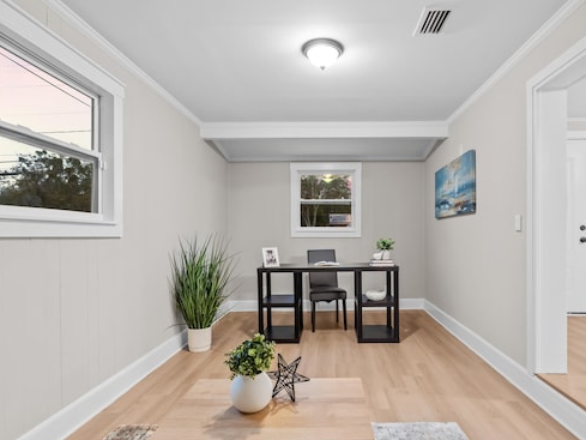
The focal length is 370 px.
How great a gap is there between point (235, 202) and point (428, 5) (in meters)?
4.03

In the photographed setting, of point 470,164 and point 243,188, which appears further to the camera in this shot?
point 243,188

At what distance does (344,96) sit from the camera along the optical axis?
3.52 metres

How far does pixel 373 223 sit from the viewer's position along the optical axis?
17.8 feet

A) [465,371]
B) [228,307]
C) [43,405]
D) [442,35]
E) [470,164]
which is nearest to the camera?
[43,405]

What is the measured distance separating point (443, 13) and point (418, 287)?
4.01 metres

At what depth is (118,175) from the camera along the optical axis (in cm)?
271

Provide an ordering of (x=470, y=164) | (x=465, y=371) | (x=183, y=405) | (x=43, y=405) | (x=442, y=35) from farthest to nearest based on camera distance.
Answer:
1. (x=470, y=164)
2. (x=465, y=371)
3. (x=442, y=35)
4. (x=43, y=405)
5. (x=183, y=405)

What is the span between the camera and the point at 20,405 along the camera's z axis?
187 centimetres

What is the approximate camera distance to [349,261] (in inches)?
215

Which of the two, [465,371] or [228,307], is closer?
[465,371]

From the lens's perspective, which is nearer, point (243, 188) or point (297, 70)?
point (297, 70)

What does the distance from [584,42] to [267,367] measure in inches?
91.4

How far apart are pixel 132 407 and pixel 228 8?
2540mm

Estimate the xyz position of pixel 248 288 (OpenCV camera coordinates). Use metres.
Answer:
(-0.65, 1.02, 5.53)

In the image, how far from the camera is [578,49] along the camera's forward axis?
6.39 feet

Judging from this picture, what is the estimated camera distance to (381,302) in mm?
3831

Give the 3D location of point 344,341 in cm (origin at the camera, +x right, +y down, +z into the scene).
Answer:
(55, 128, 384)

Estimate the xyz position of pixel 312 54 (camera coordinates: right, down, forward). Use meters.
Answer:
(0.14, -1.15, 2.59)

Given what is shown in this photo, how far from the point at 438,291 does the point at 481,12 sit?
340 cm

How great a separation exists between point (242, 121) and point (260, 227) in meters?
1.73

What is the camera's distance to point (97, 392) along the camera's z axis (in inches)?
94.6

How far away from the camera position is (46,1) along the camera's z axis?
83.1 inches
